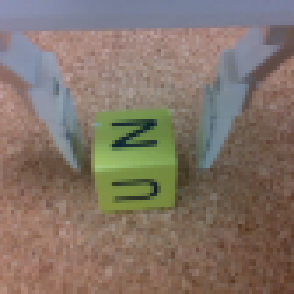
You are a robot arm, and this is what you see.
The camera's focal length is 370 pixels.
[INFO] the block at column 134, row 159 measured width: 3 cm
